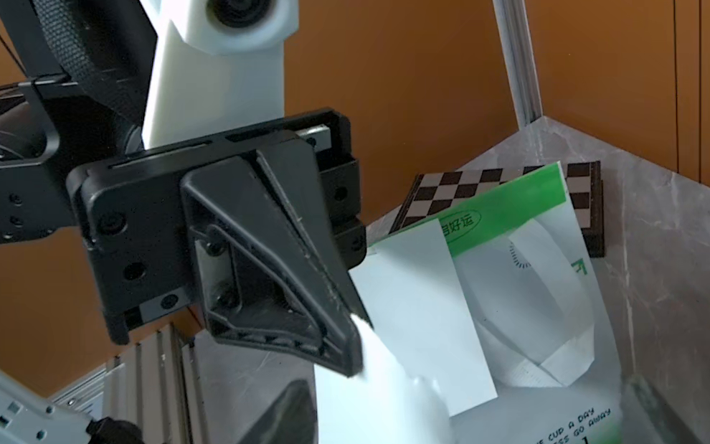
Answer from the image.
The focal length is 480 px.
Q1. Are the camera and point (467,48) separated by more than 100 centimetres? True or false?
A1. False.

Q2. What's the length of the vector from point (467,48) to point (554,80)? Measure in centimetres.
A2. 17.9 centimetres.

Q3. What distance separates point (704,204) from the camera? Measure in centimetres.
A3. 59.2 centimetres.

Q4. What's the distance to point (0,302) from the camera position? Measure in centimetres.
A4. 77.5 centimetres.

Q5. the depth at point (479,343)? Measure in centimetres.
A5. 35.9 centimetres.

Q6. Nearer to camera: point (554,80), or point (647,51)?
A6. Point (647,51).

Q7. What's the distance from my viewpoint to point (477,23)? Measure in centimetres.
A7. 83.1 centimetres.

